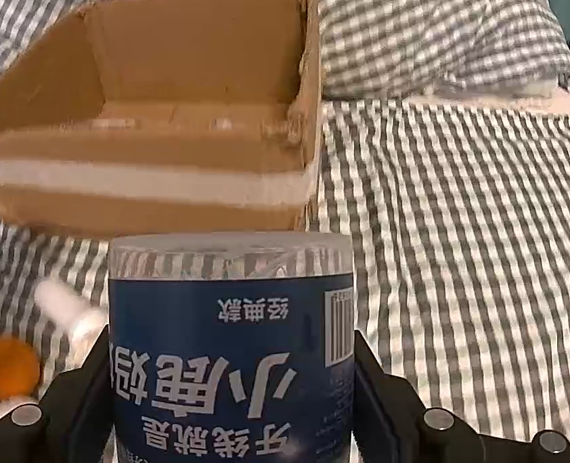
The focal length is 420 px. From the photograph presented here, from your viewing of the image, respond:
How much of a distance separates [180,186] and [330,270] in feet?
0.66

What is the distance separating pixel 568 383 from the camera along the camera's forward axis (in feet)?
0.86

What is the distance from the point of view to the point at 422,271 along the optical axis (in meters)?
0.33

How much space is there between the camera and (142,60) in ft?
1.36

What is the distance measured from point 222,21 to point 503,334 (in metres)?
0.38

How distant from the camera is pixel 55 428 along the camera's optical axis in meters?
0.07

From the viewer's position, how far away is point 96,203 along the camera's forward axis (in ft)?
0.92

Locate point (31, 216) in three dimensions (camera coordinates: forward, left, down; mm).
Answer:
(302, 211, -12)

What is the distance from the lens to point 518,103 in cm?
46.2

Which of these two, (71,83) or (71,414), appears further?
(71,83)

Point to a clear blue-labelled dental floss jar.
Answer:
[229,402]

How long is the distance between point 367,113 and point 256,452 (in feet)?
1.32

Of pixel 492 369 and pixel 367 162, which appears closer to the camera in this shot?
pixel 492 369

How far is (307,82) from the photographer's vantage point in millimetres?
252

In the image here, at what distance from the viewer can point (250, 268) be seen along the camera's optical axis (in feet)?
0.24

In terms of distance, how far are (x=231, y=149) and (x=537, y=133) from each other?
15.97 inches

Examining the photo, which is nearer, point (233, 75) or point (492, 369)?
point (492, 369)

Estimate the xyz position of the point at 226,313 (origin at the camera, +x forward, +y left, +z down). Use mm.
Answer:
(72, 10, 14)
